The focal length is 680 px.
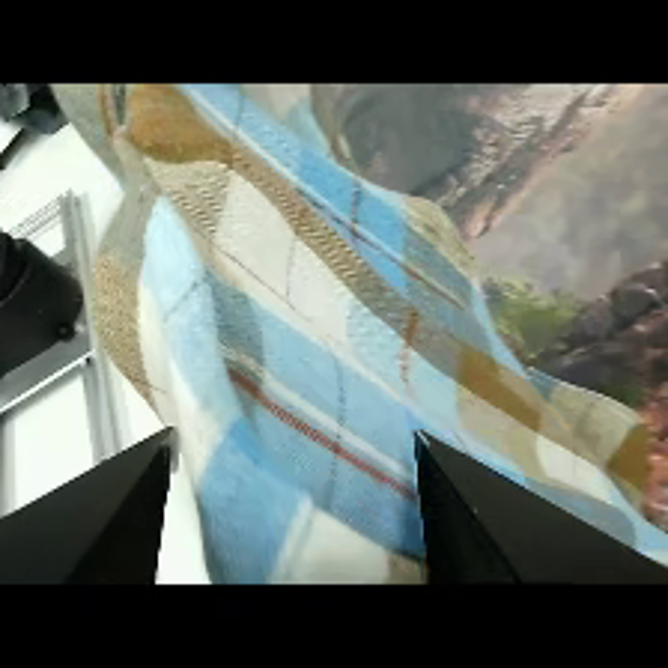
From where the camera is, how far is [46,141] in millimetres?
1040

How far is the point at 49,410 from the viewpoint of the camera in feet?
2.242

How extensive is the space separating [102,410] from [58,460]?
0.207 ft

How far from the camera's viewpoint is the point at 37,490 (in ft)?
2.077

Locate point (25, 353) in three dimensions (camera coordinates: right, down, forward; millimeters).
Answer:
(-271, -18, 700)

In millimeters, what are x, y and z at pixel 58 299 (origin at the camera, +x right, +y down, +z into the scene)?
(-239, -73, 703)

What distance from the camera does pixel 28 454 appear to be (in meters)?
0.665

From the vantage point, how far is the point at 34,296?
67.8cm

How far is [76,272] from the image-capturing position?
77.5 cm

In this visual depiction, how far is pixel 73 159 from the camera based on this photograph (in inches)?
37.93

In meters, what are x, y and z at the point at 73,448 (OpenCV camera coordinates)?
(-0.202, 0.073, 0.637)

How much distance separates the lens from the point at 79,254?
2.614 ft

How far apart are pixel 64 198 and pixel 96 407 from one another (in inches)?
14.44

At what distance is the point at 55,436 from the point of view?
65.8 cm

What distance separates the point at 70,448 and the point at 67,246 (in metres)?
0.293

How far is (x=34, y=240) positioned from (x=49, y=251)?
0.049 metres
